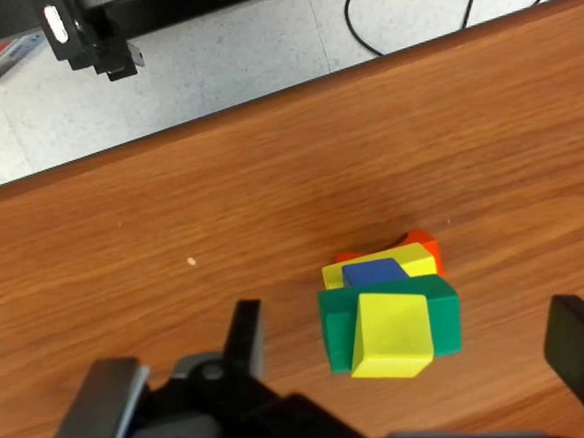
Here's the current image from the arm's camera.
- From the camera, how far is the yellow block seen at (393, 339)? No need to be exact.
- Approximately 22 cm.
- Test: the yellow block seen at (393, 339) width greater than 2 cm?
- yes
